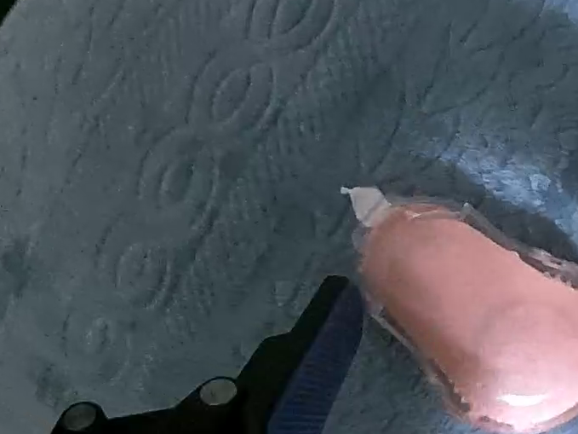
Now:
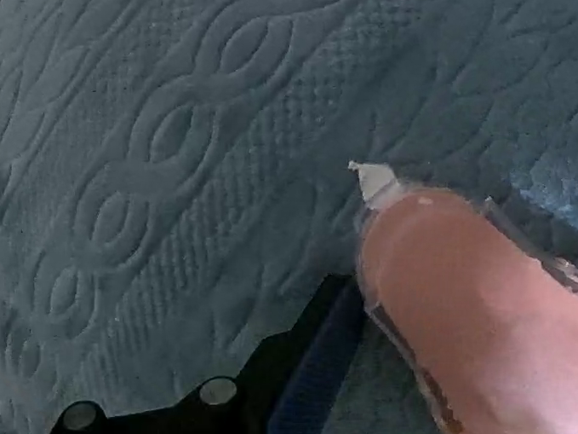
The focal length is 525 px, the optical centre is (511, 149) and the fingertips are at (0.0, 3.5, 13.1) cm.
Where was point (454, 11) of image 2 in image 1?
[415, 38]
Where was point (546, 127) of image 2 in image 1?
[511, 131]
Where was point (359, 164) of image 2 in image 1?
[350, 188]
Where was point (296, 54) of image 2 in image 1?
[280, 96]
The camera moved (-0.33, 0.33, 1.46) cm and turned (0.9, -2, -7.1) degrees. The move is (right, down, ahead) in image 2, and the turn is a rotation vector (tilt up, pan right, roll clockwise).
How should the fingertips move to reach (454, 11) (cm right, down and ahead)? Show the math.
Match in image 1: (415, 38)
Lens distortion: small
With the camera's turn undone = (415, 38) rotated by (-0.9, 2, 7.1) degrees = (448, 37)
Shift in y = 37 - 11 = 26 px
Pixels from centre = 37 - 149 = -112 px
Depth = (focal length * move down - pixels from centre * move ahead) / shift = (525 * 0.33 - (-112) * 1.46) / 26 = (173.25 - (-163.52)) / 26 = 336.77 / 26 = 13.0 cm
Right of the camera = (x - centre x) * depth / focal length = (454 - 511) * 13.0 / 525 = -1.4 cm
Down from the camera = (y - centre y) * depth / focal length = (11 - 149) * 13.0 / 525 = -3.4 cm
Offset = (right, down, depth) - fingertips = (-1.4, -3.4, 13.0) - (0.0, 3.5, 13.1) = (-1.4, -6.9, -0.1) cm
If I closed now, would that point be between the fingertips? no
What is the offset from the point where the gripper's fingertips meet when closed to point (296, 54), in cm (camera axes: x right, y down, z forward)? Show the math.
Match in image 1: (280, 96)
Lens distortion: noticeable, but triangulation still works here
With the camera's turn undone = (280, 96) rotated by (-0.9, 2, 7.1) degrees = (310, 78)
Shift in y = 78 - 54 = 24 px
Pixels from centre = 78 - 149 = -71 px
Depth = (focal length * move down - pixels from centre * move ahead) / shift = (525 * 0.33 - (-71) * 1.46) / 24 = (173.25 - (-103.66)) / 24 = 276.91 / 24 = 11.5 cm
Right of the camera: about -5.1 cm
Down from the camera: about -2.2 cm
Offset = (right, down, depth) - fingertips = (-5.1, -2.2, 11.5) - (0.0, 3.5, 13.1) = (-5.1, -5.7, -1.6) cm
If I closed now, would that point be between the fingertips? no
